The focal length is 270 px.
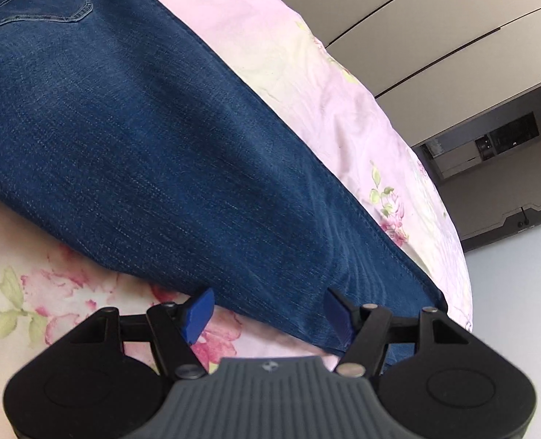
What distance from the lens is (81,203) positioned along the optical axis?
0.116 meters

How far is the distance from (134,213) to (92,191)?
0.026 meters

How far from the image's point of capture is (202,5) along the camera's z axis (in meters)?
0.277

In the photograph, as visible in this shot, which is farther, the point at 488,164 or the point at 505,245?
the point at 488,164

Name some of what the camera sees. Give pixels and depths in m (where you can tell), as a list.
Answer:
- jeans [164, 146]: 0.154 m
- floral duvet [55, 292]: 0.113 m
- back pocket [36, 3]

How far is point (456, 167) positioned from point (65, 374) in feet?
15.714

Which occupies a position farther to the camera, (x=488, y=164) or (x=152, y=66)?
(x=488, y=164)

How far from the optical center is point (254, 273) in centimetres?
17.9

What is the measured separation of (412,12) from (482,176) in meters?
1.671

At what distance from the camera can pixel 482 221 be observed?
1.755 m

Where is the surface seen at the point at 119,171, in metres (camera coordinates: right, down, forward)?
(-0.081, -0.026, 0.130)

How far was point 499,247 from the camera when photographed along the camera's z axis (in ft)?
5.307

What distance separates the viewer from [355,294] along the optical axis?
0.773 feet

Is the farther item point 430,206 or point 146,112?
point 430,206

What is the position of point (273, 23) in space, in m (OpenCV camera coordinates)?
(0.004, -0.328, 0.371)

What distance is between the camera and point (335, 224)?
0.259 meters

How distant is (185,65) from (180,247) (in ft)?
0.459

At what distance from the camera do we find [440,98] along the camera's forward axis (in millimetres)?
1263
